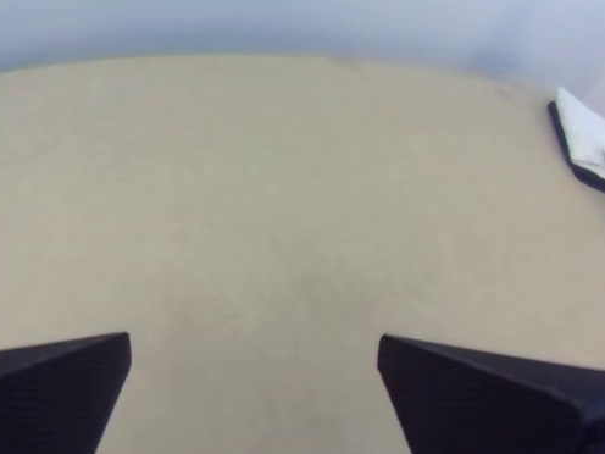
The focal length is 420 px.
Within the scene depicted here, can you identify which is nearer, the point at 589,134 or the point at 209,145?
the point at 209,145

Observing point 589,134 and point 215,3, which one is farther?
point 589,134

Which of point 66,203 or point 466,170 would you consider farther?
point 466,170

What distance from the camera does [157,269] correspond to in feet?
0.958

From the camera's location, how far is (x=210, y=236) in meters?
0.321

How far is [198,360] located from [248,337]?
0.039 metres

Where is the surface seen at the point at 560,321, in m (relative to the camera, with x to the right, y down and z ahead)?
(0.279, 0.097, 0.381)

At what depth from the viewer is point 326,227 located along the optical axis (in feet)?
1.176

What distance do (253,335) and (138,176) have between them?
0.543ft

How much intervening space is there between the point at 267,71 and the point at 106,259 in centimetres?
29.8

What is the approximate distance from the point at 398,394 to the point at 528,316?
0.345 metres

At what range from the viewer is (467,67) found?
71.0 centimetres

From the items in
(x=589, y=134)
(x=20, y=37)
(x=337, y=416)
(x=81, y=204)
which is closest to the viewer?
(x=337, y=416)

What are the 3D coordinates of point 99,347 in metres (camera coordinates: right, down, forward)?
(-0.045, 0.027, 0.083)

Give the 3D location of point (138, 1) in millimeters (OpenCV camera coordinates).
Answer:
(-179, -260, 404)

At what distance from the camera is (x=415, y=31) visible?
59.5 cm

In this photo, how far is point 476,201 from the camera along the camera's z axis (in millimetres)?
441

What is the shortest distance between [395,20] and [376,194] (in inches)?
12.97

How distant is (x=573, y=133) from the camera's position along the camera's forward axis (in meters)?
0.564

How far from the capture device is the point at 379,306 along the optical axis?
1.077 ft

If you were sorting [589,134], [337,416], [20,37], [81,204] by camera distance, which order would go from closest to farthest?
[337,416] → [81,204] → [20,37] → [589,134]

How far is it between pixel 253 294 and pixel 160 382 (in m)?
0.093

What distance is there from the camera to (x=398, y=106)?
1.651 feet
